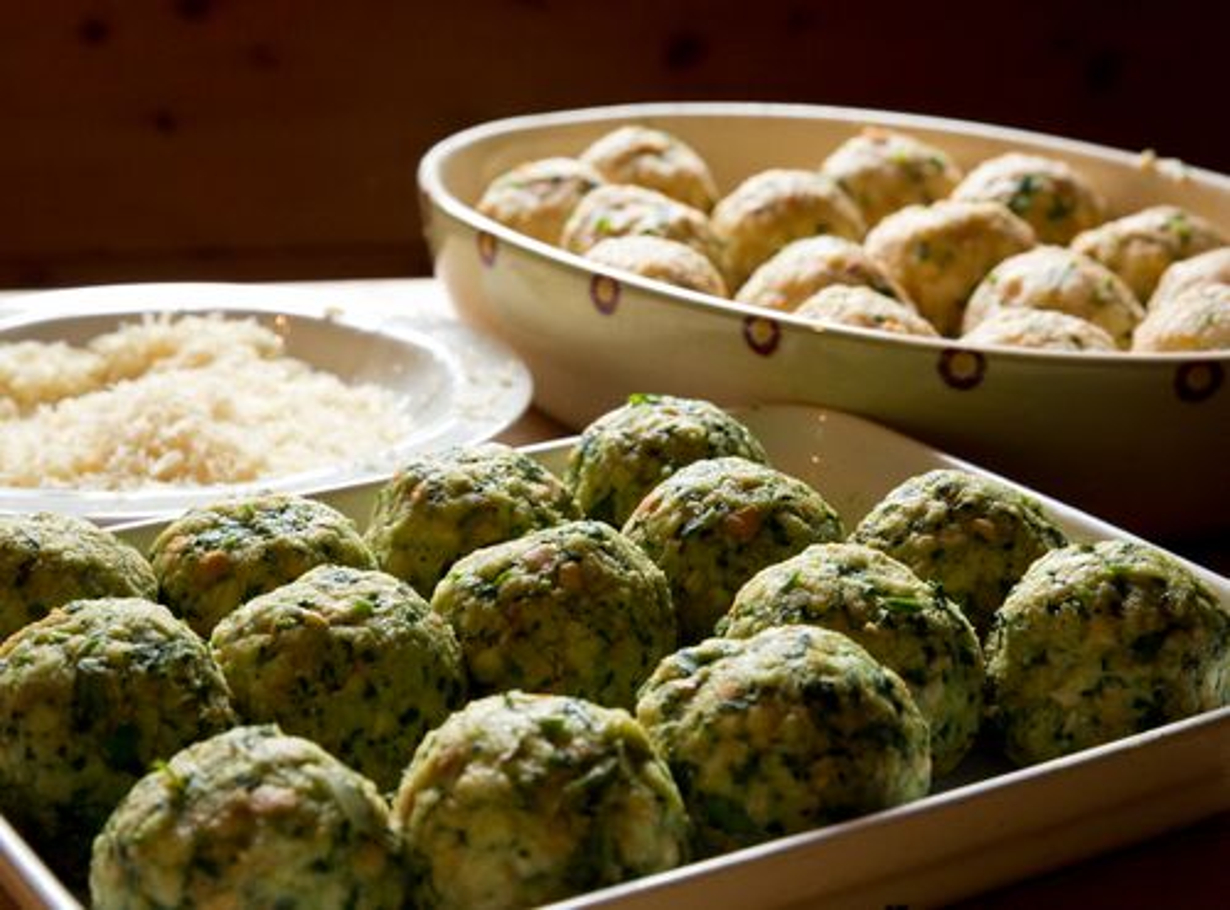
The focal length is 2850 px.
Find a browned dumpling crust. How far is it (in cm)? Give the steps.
Pixel: (1059, 291)
Edge pixels: (980, 284), (1142, 308)
Size in the image = sqrt((1142 - 980)^2 + (308 - 284)^2) = 164 px
Actual size ≈ 5.3 cm
Depth = focal length * actual size / size in the image = 2850 * 5.3 / 164 = 92.1 cm
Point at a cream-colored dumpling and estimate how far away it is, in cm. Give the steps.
Pixel: (815, 274)
Edge pixels: (739, 288), (881, 266)
Size in the image = sqrt((881 - 739)^2 + (288 - 266)^2) = 144 px
Actual size ≈ 4.6 cm
Depth = focal length * actual size / size in the image = 2850 * 4.6 / 144 = 91.0 cm
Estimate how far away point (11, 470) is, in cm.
85.5
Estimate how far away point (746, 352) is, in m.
0.868
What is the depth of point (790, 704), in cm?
65.2
